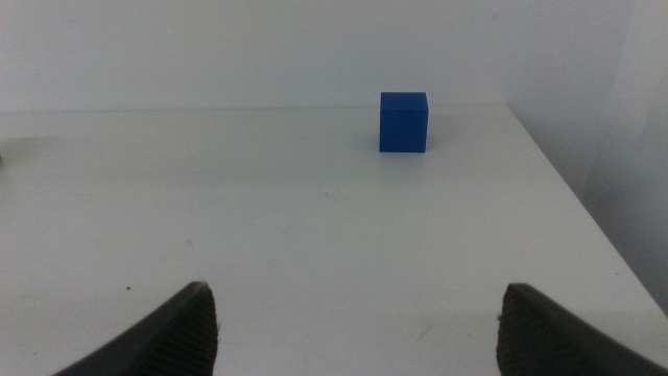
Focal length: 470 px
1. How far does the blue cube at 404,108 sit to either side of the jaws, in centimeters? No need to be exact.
Just about 7 cm to the right.
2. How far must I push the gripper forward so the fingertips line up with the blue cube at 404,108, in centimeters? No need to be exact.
Something like 39 cm.
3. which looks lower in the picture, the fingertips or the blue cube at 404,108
The fingertips are lower in the picture.
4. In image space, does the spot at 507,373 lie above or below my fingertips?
The spot at 507,373 appears below the fingertips in the 2D image.
